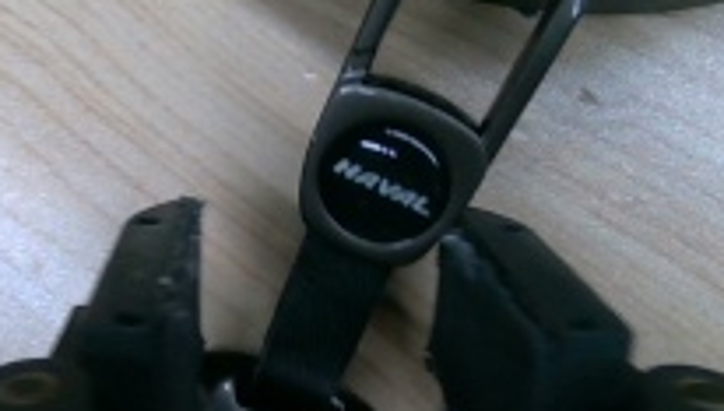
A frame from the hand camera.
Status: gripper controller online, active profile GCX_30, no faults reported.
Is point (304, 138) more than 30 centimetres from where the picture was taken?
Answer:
no
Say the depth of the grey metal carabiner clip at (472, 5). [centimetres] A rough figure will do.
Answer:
12 centimetres
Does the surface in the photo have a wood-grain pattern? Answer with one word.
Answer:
Yes
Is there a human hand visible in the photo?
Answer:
No, no hand is visible.
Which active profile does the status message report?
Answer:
GCX_30
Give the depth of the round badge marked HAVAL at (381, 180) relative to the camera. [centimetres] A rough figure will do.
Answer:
9 centimetres
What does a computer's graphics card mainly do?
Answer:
It processes and renders the images shown on the display.
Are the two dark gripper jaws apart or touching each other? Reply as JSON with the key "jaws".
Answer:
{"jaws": "apart"}
